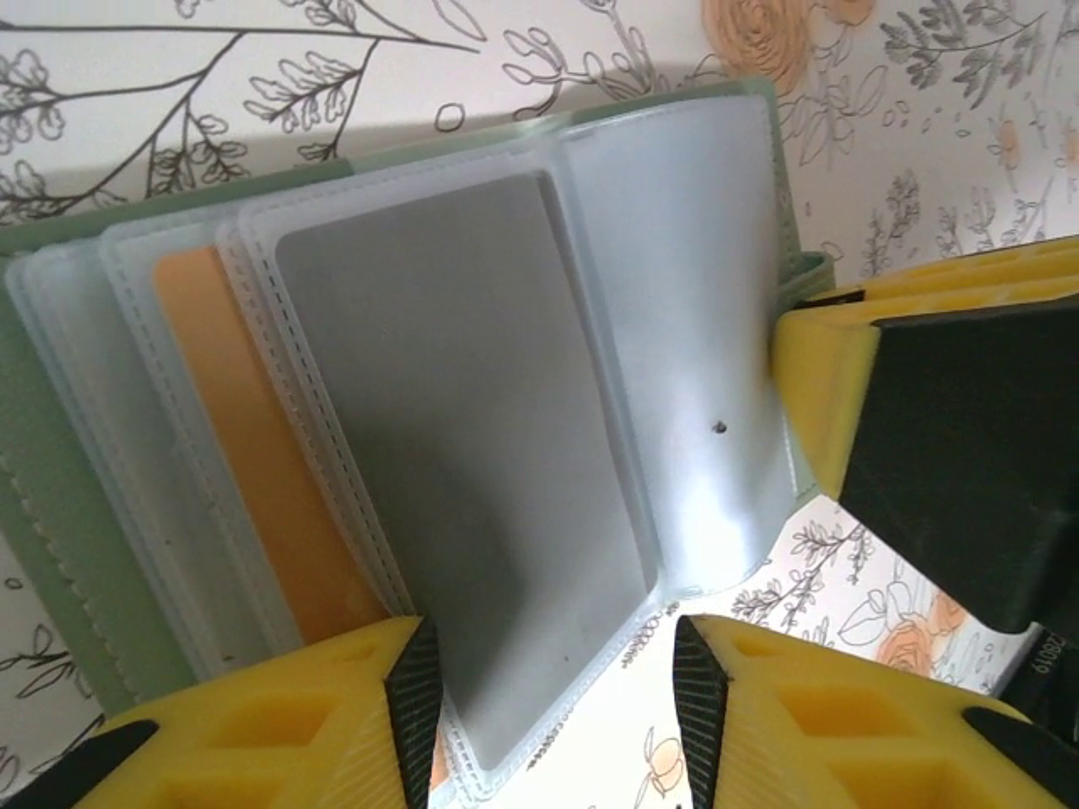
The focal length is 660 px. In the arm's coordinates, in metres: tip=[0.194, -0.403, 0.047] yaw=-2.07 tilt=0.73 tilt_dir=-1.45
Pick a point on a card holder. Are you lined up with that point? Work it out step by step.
Card holder: at (68, 557)
Going straight down, the gripper lands at: (490, 608)
Gap right in the picture ≈ -0.057 m
Gap up in the picture ≈ 0.016 m
Picture right, in the arm's axes = (cos(yaw), sin(yaw)) = (cos(-2.07), sin(-2.07)) = (-0.479, -0.878)
Picture up, in the arm's axes = (-sin(yaw), cos(yaw)) = (0.878, -0.479)
Move = gap right * picture right + gap up * picture up = -0.057 * (-0.479, -0.878) + 0.016 * (0.878, -0.479) = (0.041, 0.042) m
Target = tip + move = (0.194, -0.403) + (0.041, 0.042) = (0.235, -0.361) m
Distance to move = sqrt(0.041^2 + 0.042^2) = 0.059 m
Lined up (within 0.02 m)? 0.059 >= 0.02, so no
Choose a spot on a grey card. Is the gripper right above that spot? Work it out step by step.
Grey card: at (457, 439)
Going straight down, the gripper lands at: (490, 608)
Gap right in the picture ≈ -0.006 m
Gap up in the picture ≈ 0.029 m
Picture right, in the arm's axes = (cos(yaw), sin(yaw)) = (cos(-2.07), sin(-2.07)) = (-0.479, -0.878)
Picture up, in the arm's axes = (-sin(yaw), cos(yaw)) = (0.878, -0.479)
Move = gap right * picture right + gap up * picture up = -0.006 * (-0.479, -0.878) + 0.029 * (0.878, -0.479) = (0.028, -0.009) m
Target = tip + move = (0.194, -0.403) + (0.028, -0.009) = (0.222, -0.412) m
Distance to move = sqrt(0.028^2 + (-0.009)^2) = 0.029 m
Lined up (within 0.02 m)? 0.029 >= 0.02, so no
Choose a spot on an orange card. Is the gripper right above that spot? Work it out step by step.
Orange card: at (255, 489)
Going straight down, the gripper lands at: (490, 608)
Gap right in the picture ≈ -0.036 m
Gap up in the picture ≈ 0.024 m
Picture right, in the arm's axes = (cos(yaw), sin(yaw)) = (cos(-2.07), sin(-2.07)) = (-0.479, -0.878)
Picture up, in the arm's axes = (-sin(yaw), cos(yaw)) = (0.878, -0.479)
Move = gap right * picture right + gap up * picture up = -0.036 * (-0.479, -0.878) + 0.024 * (0.878, -0.479) = (0.038, 0.020) m
Target = tip + move = (0.194, -0.403) + (0.038, 0.020) = (0.232, -0.383) m
Distance to move = sqrt(0.038^2 + 0.020^2) = 0.043 m
Lined up (within 0.02 m)? 0.043 >= 0.02, so no
